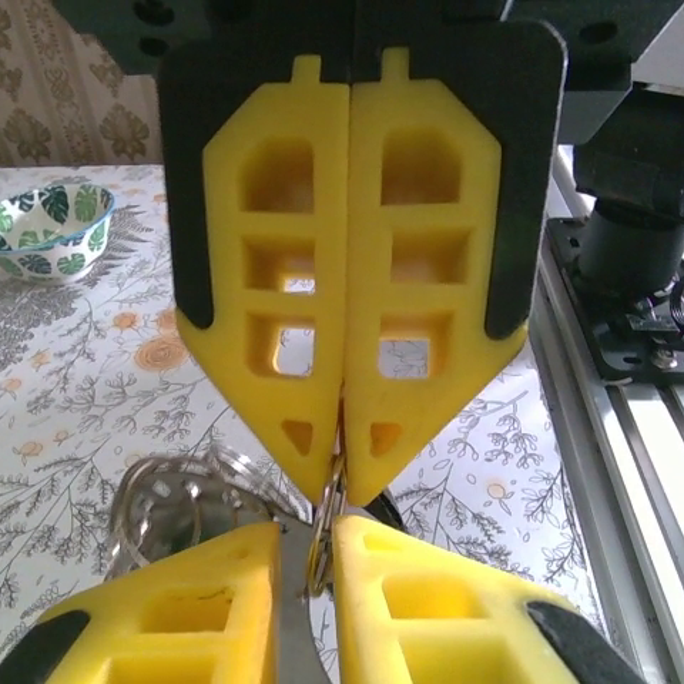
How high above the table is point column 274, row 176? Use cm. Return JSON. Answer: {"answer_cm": 22}
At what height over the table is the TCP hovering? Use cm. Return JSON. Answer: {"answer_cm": 16}
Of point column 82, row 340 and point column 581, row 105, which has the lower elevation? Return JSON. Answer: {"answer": "point column 82, row 340"}
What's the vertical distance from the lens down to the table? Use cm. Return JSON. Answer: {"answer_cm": 25}
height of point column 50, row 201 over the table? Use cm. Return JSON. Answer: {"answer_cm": 4}
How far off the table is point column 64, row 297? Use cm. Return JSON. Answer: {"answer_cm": 0}
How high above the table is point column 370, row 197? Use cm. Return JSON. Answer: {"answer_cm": 22}
